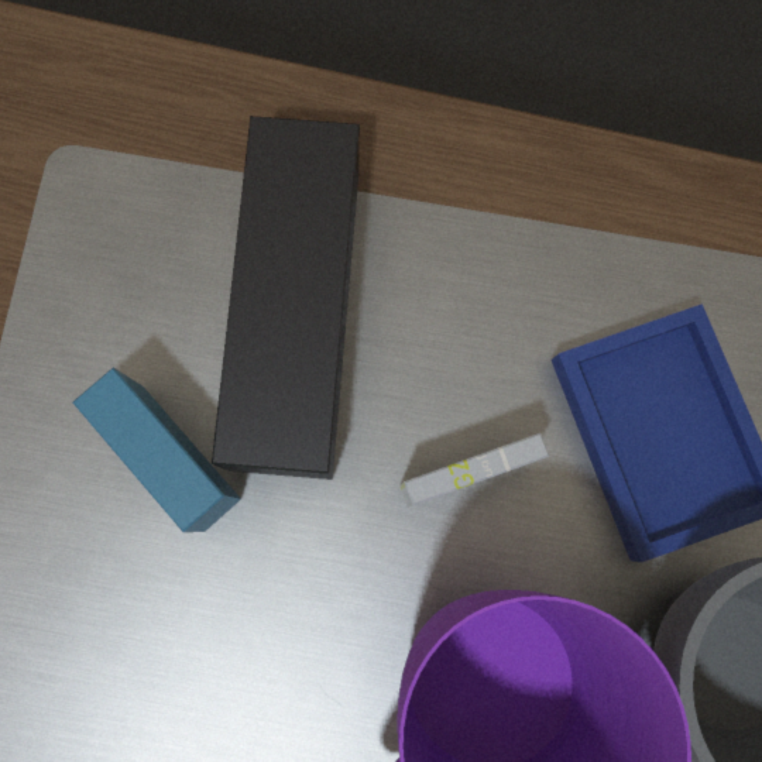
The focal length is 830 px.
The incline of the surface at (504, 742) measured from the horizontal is 0°.
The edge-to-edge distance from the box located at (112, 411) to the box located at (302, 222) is 0.4 cm.
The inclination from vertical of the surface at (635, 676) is 3°.
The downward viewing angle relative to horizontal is 80°.
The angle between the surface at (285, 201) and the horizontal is 0°.
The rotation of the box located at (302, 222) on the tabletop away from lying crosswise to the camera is 86°.
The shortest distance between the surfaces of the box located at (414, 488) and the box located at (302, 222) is 3.0 cm.
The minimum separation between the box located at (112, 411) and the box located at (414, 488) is 7.1 cm.
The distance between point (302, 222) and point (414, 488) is 12.0 cm.
